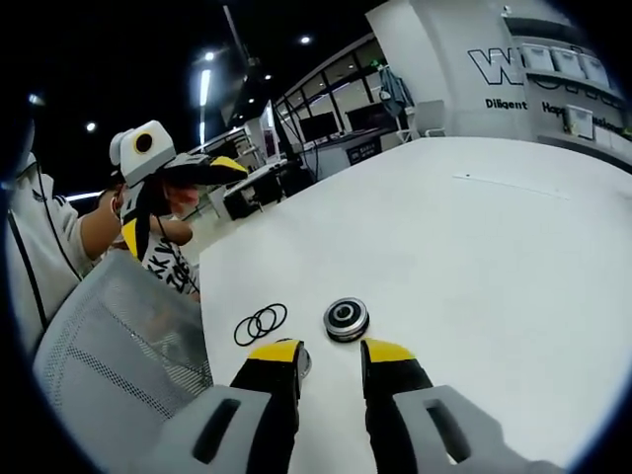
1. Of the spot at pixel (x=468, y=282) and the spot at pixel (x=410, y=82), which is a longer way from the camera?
spot at pixel (x=410, y=82)
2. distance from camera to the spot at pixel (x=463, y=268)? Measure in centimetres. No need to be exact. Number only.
19
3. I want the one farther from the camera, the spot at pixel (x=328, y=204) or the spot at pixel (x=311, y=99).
spot at pixel (x=311, y=99)
